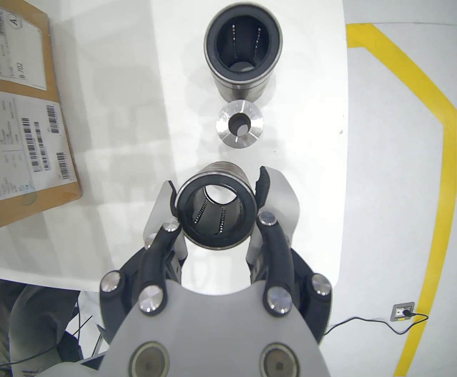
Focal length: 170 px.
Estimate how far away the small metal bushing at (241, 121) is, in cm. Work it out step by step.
Real size ≈ 3.8 cm
Opposite edges: (222, 141), (256, 107)
Size in pixels = √((256 − 222)² + (141 − 107)²) = 48 px
Distance from the camera = focal length × real size / size in pixels = 170 × 3.8 / 48 = 13.5 cm
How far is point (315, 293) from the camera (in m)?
0.07
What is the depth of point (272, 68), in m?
0.11
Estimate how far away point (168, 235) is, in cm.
8.7
